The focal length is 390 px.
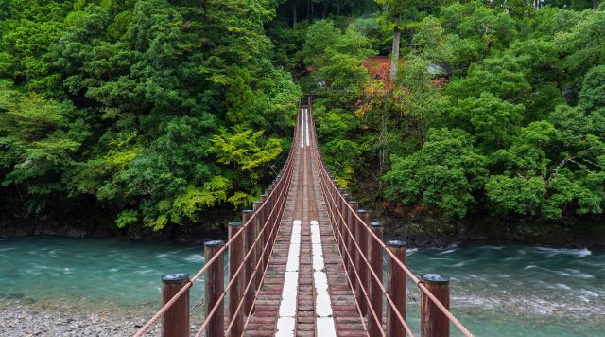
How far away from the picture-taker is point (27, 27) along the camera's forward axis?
55.8ft

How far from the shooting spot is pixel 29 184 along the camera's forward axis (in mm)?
15492

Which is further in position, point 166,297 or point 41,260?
point 41,260

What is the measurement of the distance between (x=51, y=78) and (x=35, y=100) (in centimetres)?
147

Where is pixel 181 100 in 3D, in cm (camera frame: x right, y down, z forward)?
(-470, -264, 1505)

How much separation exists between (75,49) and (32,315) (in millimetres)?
11215

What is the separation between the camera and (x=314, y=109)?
20922 millimetres

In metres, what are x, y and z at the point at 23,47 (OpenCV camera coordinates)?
(-11.97, -5.17, 16.53)

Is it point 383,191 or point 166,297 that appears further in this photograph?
point 383,191

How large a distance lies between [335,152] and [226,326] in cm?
1487

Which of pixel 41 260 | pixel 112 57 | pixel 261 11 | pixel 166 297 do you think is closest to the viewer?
pixel 166 297

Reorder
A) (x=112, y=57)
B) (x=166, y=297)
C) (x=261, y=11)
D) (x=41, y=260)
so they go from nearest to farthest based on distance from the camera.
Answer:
(x=166, y=297) → (x=41, y=260) → (x=112, y=57) → (x=261, y=11)

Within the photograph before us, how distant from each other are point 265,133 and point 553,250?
40.3 ft

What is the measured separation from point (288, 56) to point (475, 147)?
19.9 m

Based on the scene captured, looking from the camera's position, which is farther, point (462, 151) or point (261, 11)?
point (261, 11)

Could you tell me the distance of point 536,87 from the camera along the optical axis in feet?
56.4

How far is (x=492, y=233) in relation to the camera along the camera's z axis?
15.8 m

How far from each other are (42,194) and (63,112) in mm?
3473

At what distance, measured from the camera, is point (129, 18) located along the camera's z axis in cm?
1691

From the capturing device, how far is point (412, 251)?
14570mm

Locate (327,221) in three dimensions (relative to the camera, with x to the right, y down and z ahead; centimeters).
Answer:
(49, 105, 755)

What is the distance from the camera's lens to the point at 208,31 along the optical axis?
16500 mm

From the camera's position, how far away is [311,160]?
1673cm
